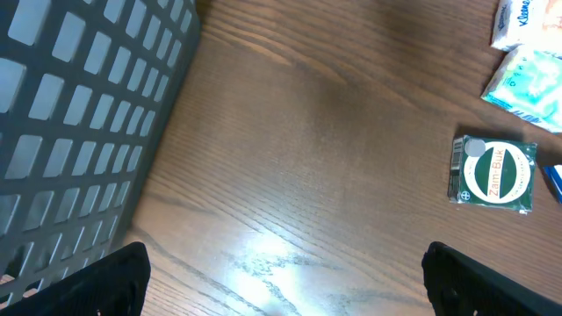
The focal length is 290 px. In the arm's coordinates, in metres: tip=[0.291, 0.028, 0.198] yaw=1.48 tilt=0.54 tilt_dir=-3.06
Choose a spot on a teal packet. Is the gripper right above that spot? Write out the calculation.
Teal packet: at (523, 89)
Where the gripper would land: (302, 206)
Offset right in the picture ≈ 0.199 m
Offset up in the picture ≈ 0.110 m
Picture right, in the arm's axes = (cos(yaw), sin(yaw)) = (cos(1.48), sin(1.48)) = (0.091, 0.996)
Picture up, in the arm's axes = (-sin(yaw), cos(yaw)) = (-0.996, 0.091)
Move = offset right × picture right + offset up × picture up = 0.199 × (0.091, 0.996) + 0.110 × (-0.996, 0.091) = (-0.091, 0.208) m
Goal = tip + move = (0.291, 0.028) + (-0.091, 0.208) = (0.200, 0.236) m
Distance to move = √((-0.091)² + 0.208²) = 0.227 m
Lined up (within 0.02 m)? 0.227 ≥ 0.02, so no
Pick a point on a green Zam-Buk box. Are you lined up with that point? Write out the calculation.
Green Zam-Buk box: at (493, 162)
Where the gripper would land: (302, 206)
Offset right in the picture ≈ 0.174 m
Offset up in the picture ≈ 0.044 m
Picture right, in the arm's axes = (cos(yaw), sin(yaw)) = (cos(1.48), sin(1.48)) = (0.091, 0.996)
Picture up, in the arm's axes = (-sin(yaw), cos(yaw)) = (-0.996, 0.091)
Move = offset right × picture right + offset up × picture up = 0.174 × (0.091, 0.996) + 0.044 × (-0.996, 0.091) = (-0.028, 0.177) m
Goal = tip + move = (0.291, 0.028) + (-0.028, 0.177) = (0.263, 0.205) m
Distance to move = √((-0.028)² + 0.177²) = 0.179 m
Lined up (within 0.02 m)? 0.179 ≥ 0.02, so no
